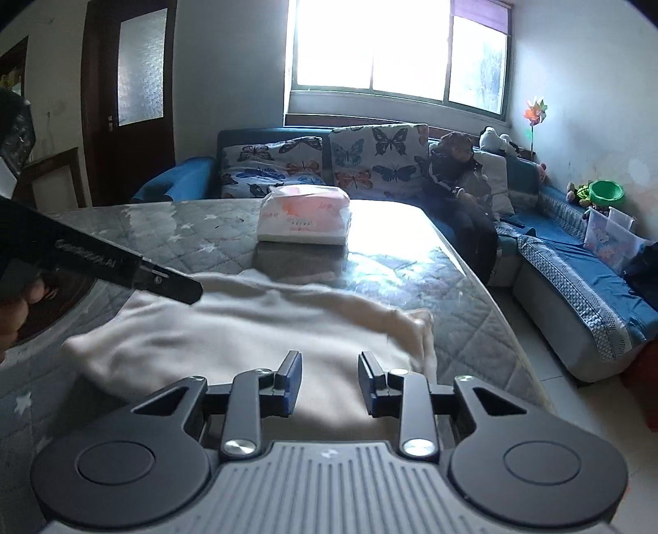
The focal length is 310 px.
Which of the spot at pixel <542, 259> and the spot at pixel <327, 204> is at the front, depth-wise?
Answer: spot at pixel <327, 204>
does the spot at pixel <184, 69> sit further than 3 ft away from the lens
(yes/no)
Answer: yes
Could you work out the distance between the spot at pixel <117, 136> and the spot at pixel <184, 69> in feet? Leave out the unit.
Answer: 2.8
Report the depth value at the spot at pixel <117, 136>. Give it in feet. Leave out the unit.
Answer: 6.0
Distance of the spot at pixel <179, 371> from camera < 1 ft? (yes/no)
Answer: yes
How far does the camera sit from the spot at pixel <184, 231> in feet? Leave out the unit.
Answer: 1.4
